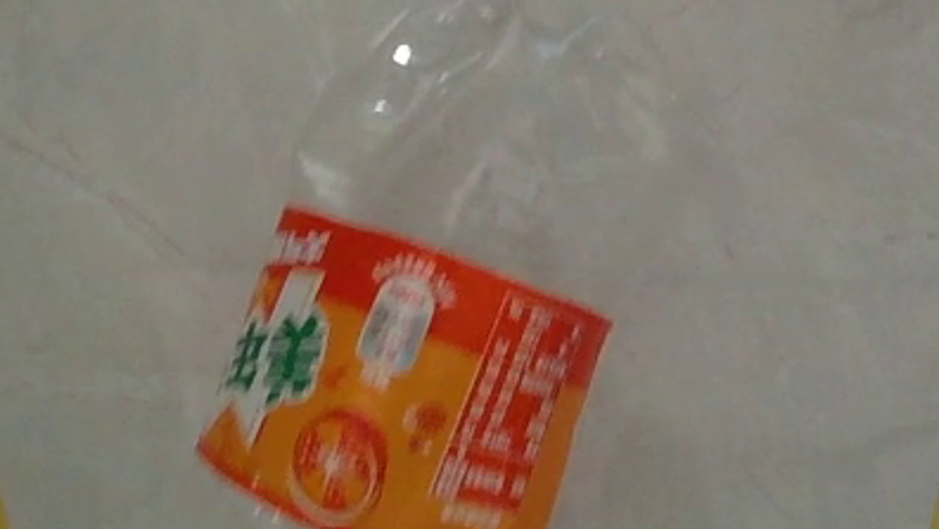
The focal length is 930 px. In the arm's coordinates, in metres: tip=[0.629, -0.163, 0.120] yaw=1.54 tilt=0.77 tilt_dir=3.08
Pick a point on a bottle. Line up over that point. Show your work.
Bottle: pixel (470, 217)
Spot straight below the gripper: (459, 489)
Gap right in the picture ≈ 0.004 m
Gap up in the picture ≈ 0.051 m
Picture right, in the arm's axes = (cos(yaw), sin(yaw)) = (cos(1.54), sin(1.54)) = (0.031, 1.000)
Picture up, in the arm's axes = (-sin(yaw), cos(yaw)) = (-1.000, 0.031)
Move = gap right × picture right + gap up × picture up = 0.004 × (0.031, 1.000) + 0.051 × (-1.000, 0.031) = (-0.051, 0.006) m
Target = tip + move = (0.629, -0.163) + (-0.051, 0.006) = (0.578, -0.157) m
Distance to move = √((-0.051)² + 0.006²) = 0.051 m
Lined up already (within 0.02 m)? 0.051 ≥ 0.02, so no
